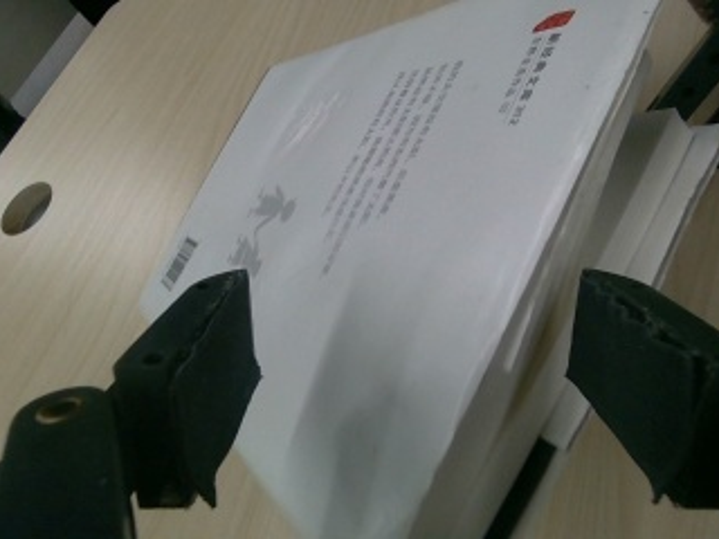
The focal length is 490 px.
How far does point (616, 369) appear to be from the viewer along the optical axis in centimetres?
8.2

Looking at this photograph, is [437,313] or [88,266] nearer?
[437,313]

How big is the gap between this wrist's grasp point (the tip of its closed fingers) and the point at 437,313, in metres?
0.016

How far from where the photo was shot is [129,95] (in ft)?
1.351

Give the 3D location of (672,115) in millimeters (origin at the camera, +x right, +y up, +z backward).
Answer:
(98, 48, -150)

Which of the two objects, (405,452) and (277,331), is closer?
(405,452)

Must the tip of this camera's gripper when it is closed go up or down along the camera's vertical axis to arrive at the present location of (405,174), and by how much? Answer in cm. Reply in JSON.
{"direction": "up", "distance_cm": 3.8}

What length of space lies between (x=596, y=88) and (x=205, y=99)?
31.7 cm

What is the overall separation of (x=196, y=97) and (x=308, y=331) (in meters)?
0.292

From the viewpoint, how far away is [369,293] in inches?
5.69

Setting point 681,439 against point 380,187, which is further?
point 380,187

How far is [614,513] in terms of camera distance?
0.584 feet

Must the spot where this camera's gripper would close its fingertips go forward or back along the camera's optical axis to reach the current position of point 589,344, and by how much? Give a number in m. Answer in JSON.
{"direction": "back", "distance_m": 0.024}

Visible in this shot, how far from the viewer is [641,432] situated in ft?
0.247

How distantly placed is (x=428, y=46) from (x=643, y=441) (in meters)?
0.156

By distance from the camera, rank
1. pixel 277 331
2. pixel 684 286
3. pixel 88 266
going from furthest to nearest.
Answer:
1. pixel 88 266
2. pixel 684 286
3. pixel 277 331

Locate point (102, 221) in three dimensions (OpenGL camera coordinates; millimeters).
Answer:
(-183, 34, -347)

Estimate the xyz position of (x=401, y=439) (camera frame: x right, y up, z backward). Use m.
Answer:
(0.010, -0.041, -0.118)

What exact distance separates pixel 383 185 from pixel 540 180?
2.16 inches

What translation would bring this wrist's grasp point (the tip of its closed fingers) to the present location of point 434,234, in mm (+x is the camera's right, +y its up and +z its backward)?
(10, 17, -24)

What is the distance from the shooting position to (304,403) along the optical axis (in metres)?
0.145

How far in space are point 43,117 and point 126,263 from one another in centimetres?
22.7

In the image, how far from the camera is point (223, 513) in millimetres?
223

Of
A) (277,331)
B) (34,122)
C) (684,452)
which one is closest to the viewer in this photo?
(684,452)

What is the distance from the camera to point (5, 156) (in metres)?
0.434

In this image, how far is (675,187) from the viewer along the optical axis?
0.473 feet

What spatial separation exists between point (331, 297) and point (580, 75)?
95 millimetres
